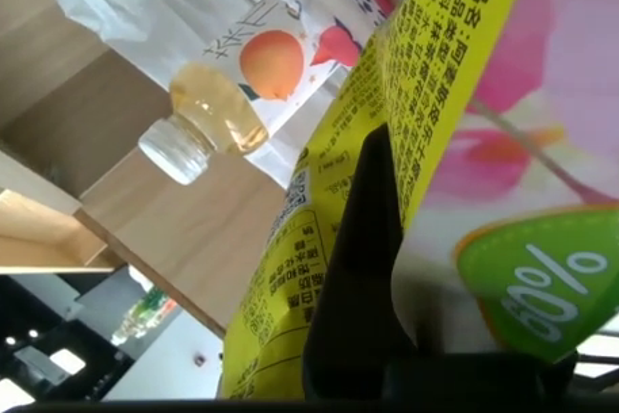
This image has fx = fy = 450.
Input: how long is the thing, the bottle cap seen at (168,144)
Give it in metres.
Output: around 0.038 m
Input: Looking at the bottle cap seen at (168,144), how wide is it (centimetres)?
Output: around 2.6 cm
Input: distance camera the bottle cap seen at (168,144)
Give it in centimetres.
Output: around 25.7 cm
